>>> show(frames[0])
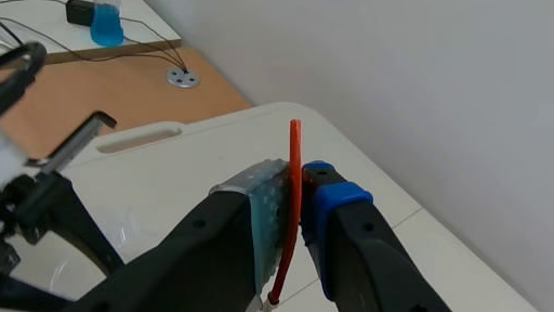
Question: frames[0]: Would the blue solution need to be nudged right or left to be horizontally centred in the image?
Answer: Right

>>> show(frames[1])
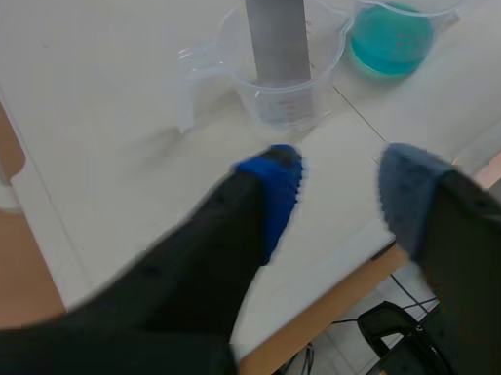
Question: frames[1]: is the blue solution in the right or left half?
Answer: Right

